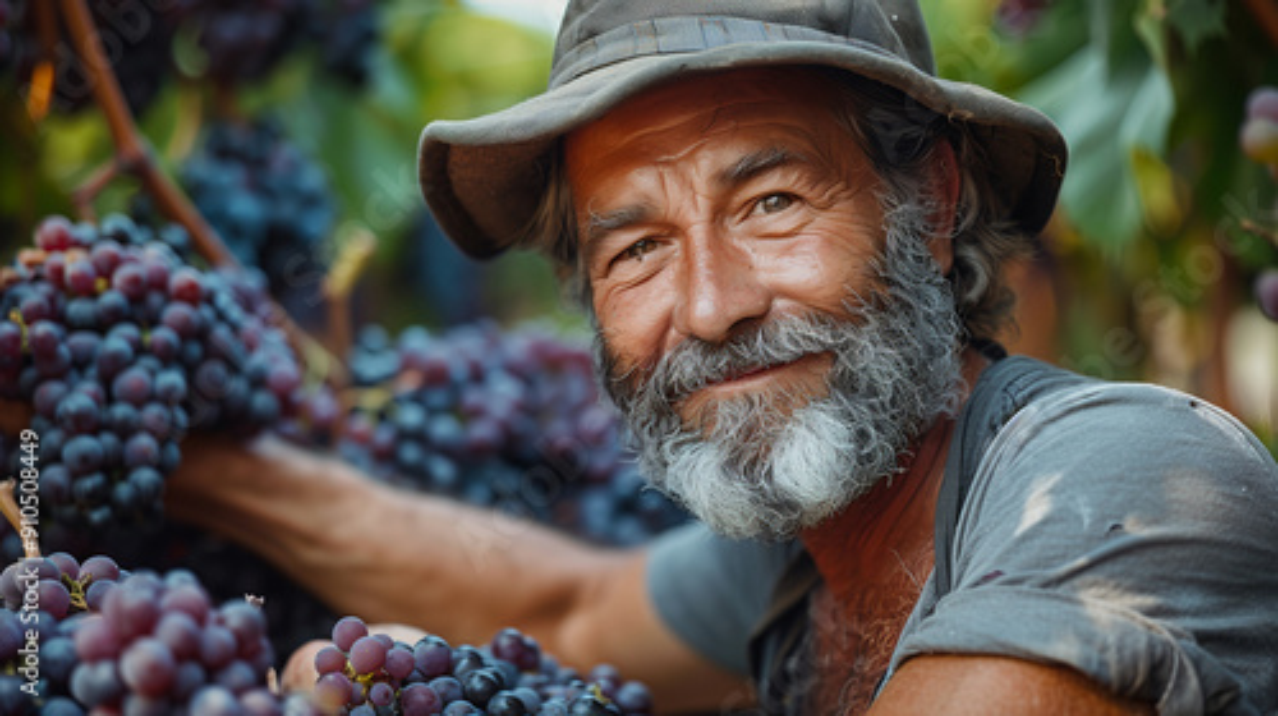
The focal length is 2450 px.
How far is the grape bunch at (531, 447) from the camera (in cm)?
121.3
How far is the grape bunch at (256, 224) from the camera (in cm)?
123.5
